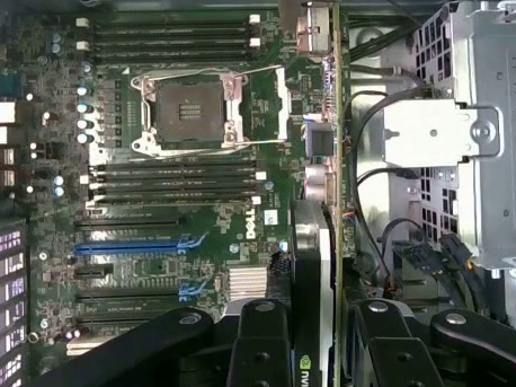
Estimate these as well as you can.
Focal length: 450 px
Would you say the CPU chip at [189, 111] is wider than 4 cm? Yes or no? Yes.
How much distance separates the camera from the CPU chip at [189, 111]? The depth is 390 mm.
